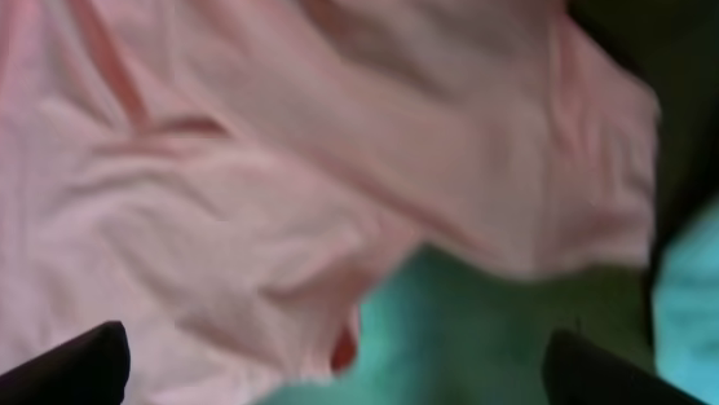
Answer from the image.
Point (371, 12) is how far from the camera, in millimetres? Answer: 233 mm
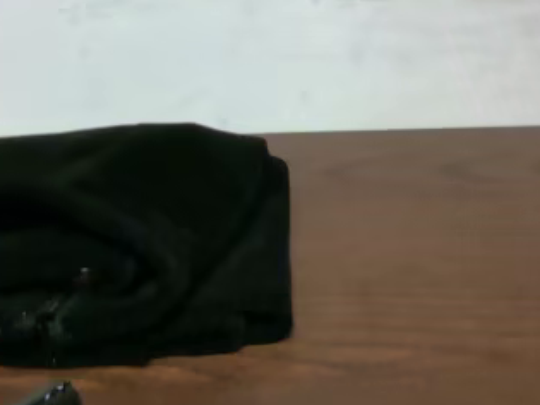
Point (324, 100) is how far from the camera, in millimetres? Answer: 620 mm
